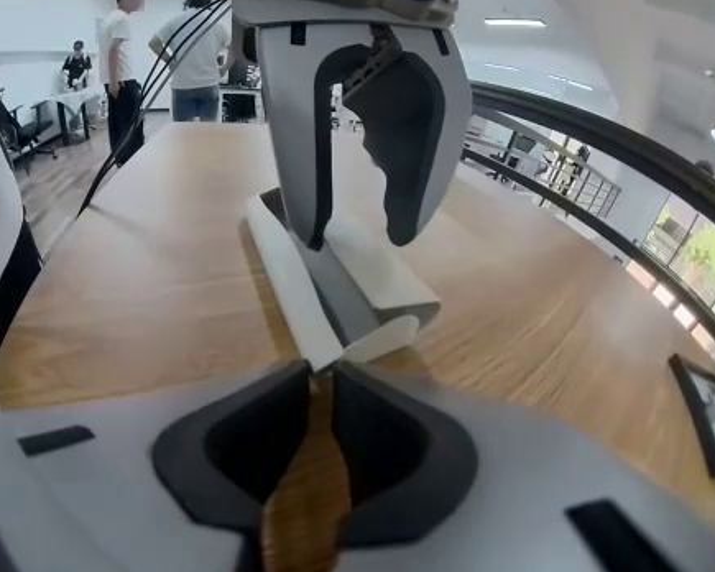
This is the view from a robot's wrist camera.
Q1. Determine whether the surface at (508, 272) is positioned farther from the camera than the surface at (170, 380). Answer yes or no.
A1. yes

Q2. Determine whether the surface at (431, 342) is positioned farther from the camera than the surface at (434, 186). Answer yes or no.
A2. yes

Q3. Determine whether the surface at (260, 22) is positioned farther from the camera than the surface at (451, 133). Answer yes or no.
A3. no

